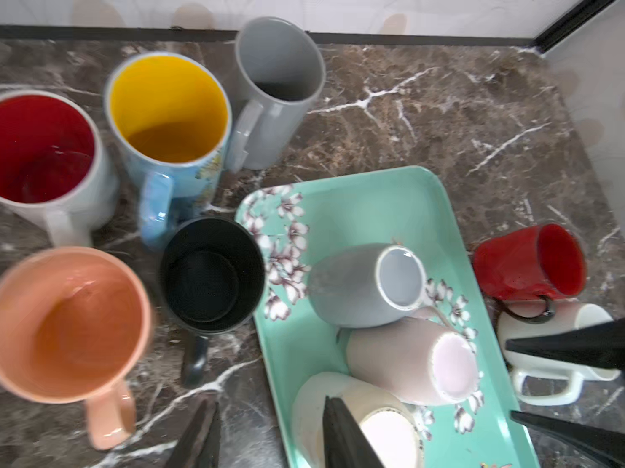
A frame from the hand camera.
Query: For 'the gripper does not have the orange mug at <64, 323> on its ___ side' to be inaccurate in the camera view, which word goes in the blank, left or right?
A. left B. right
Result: A. left
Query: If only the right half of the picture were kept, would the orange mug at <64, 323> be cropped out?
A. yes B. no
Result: A. yes
